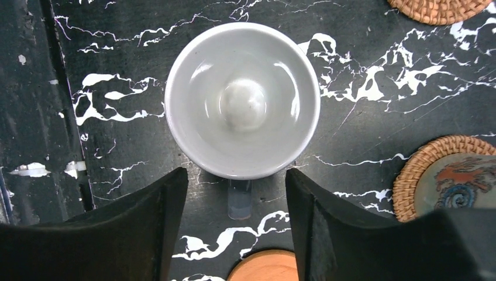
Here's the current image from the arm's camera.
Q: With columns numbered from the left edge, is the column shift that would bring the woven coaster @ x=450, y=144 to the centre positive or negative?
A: negative
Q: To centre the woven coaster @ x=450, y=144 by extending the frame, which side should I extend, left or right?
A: right
